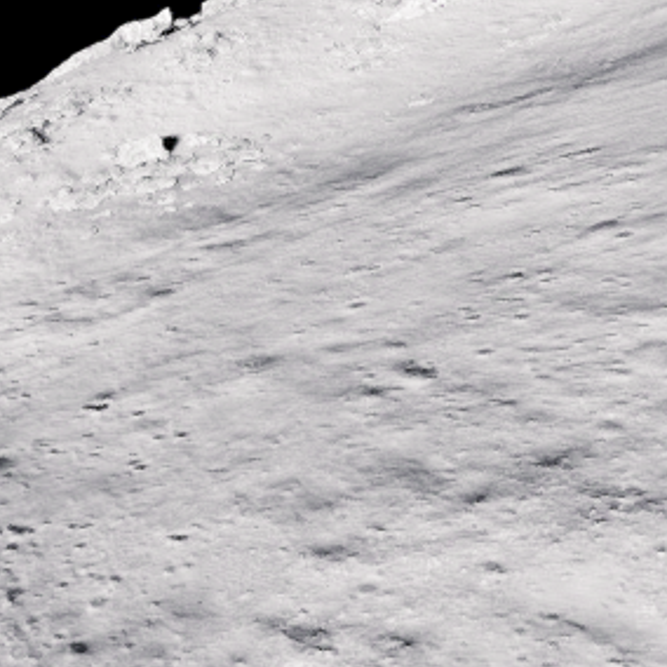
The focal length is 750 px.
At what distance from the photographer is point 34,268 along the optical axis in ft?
100

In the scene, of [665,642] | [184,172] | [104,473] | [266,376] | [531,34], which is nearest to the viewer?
[665,642]

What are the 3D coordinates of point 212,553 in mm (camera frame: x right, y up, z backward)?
(-2004, -3543, -12187)

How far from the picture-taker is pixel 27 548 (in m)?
13.7

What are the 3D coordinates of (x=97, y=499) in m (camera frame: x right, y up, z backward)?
(-4.64, -3.20, -14.44)

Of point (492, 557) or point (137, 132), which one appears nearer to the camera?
point (492, 557)

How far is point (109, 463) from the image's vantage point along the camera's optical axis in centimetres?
1548

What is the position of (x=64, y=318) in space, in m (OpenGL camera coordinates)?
(-9.30, 0.56, -25.18)

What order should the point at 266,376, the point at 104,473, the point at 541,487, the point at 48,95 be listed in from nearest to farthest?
the point at 541,487 < the point at 104,473 < the point at 266,376 < the point at 48,95

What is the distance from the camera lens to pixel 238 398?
1621 cm

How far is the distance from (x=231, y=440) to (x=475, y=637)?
21.9ft

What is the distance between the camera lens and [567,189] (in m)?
20.0

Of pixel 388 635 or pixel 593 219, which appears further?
pixel 593 219

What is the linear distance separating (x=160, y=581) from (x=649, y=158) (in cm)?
1578

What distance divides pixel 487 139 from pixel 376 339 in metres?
13.2

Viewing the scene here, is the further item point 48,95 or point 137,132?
point 48,95

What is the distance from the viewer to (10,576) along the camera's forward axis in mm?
13090

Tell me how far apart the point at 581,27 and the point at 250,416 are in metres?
30.4

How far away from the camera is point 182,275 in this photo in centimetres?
2490

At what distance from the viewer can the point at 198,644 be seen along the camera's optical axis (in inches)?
419

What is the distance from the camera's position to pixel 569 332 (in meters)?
14.6

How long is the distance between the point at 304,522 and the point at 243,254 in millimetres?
13931

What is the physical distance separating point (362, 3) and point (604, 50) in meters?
19.5
